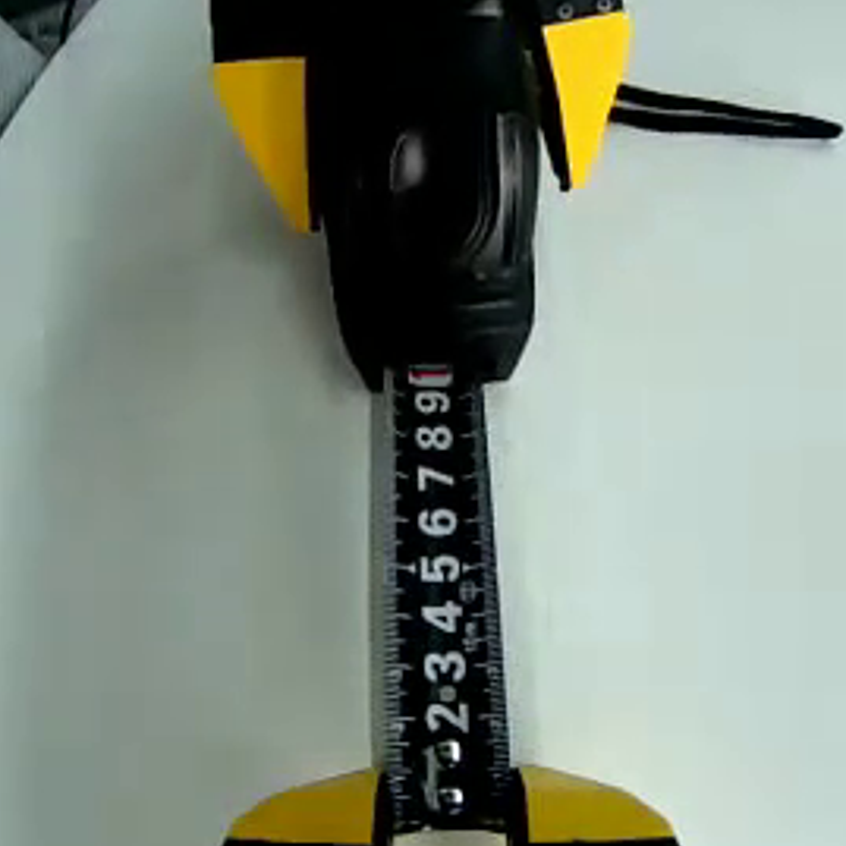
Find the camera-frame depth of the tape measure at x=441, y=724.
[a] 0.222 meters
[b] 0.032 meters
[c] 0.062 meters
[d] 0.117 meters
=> [d] 0.117 meters
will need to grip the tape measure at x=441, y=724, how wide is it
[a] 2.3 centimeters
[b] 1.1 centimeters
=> [a] 2.3 centimeters
